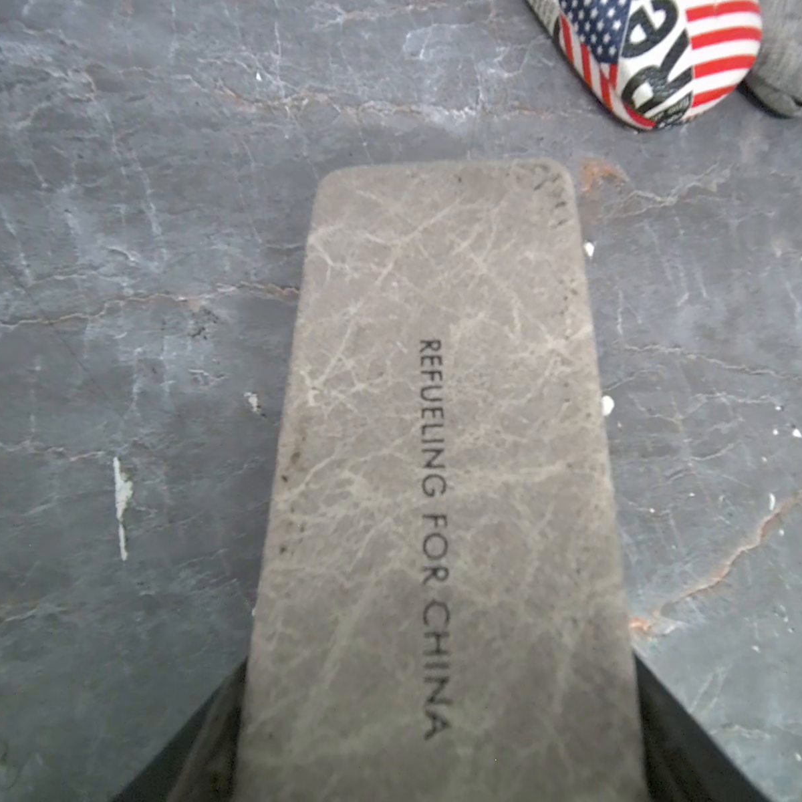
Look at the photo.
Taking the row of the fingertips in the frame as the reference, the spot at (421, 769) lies below it.
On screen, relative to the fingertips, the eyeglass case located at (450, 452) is higher.
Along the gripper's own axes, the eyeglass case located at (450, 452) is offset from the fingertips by 0.00 m right, 0.04 m up and 0.01 m forward.
